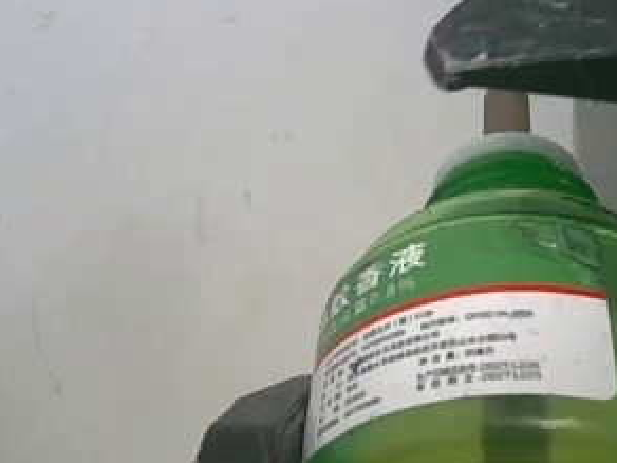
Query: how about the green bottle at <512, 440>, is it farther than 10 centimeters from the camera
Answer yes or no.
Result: No
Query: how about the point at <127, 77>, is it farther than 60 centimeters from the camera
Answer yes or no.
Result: No
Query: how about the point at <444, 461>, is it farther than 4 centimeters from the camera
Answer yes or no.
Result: Yes
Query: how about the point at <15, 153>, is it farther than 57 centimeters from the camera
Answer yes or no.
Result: No
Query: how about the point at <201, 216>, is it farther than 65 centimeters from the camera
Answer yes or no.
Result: No
